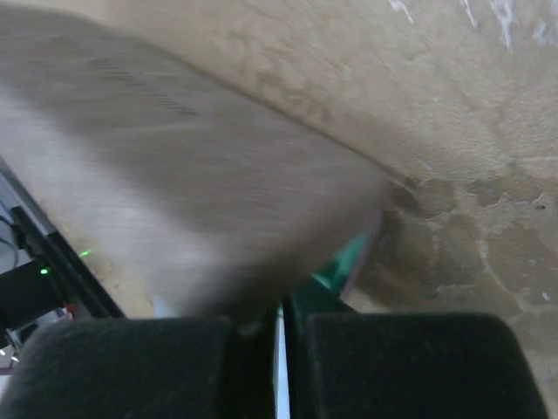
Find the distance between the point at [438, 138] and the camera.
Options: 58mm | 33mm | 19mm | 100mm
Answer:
100mm
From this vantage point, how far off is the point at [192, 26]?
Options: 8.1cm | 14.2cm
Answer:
14.2cm
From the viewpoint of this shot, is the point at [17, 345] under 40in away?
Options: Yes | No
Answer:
Yes
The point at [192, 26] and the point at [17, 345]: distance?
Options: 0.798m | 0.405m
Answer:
0.405m
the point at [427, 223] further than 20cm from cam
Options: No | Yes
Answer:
No
